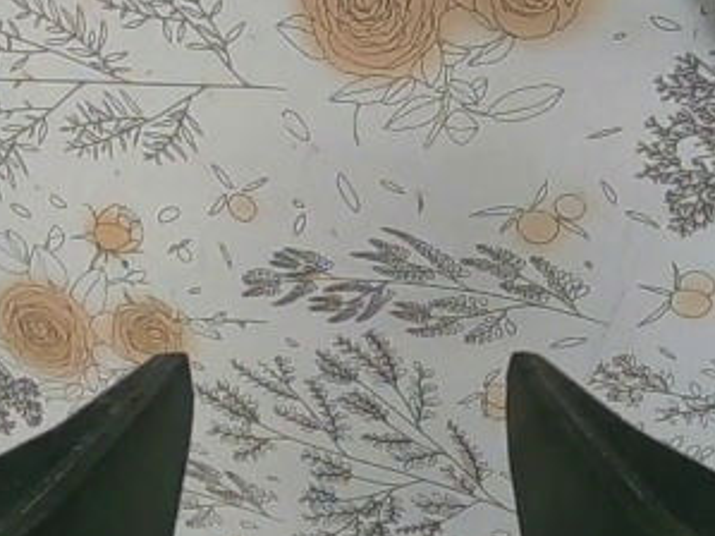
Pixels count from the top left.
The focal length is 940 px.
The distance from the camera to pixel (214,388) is 12.8 inches.
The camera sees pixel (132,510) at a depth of 4.4 inches.
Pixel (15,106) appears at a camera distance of 11.6 inches.
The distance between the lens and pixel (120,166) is 11.6 inches.
